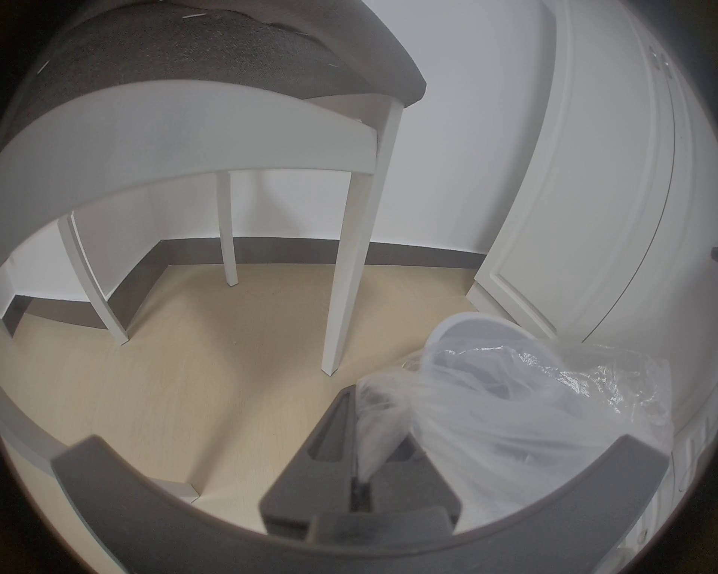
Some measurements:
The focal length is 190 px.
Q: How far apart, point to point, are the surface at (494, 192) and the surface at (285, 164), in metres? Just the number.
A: 0.913
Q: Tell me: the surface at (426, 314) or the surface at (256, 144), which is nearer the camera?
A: surface at (256, 144)
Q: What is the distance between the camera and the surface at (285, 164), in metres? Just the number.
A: 0.087
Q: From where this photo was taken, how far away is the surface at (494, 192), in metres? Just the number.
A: 0.667
